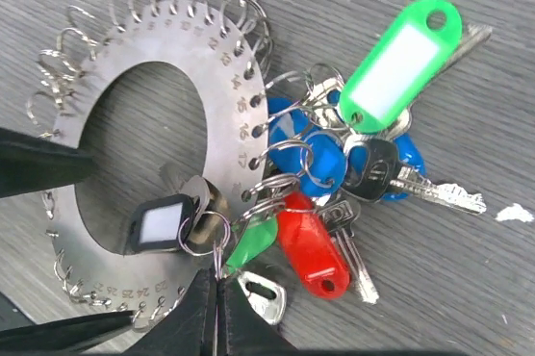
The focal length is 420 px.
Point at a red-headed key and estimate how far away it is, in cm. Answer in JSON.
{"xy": [306, 242], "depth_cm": 15.9}
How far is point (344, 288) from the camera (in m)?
0.159
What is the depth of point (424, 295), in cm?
15.7
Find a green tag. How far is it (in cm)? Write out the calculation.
Location: (410, 53)
Edges: (376, 45), (425, 84)
Apparent size = √((425 - 376)² + (84 - 45)²) = 63 px
Real size ≈ 2.1 cm
Depth = focal length × real size / apparent size = 420 × 2.1 / 63 = 14.0 cm
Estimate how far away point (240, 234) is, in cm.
15.3
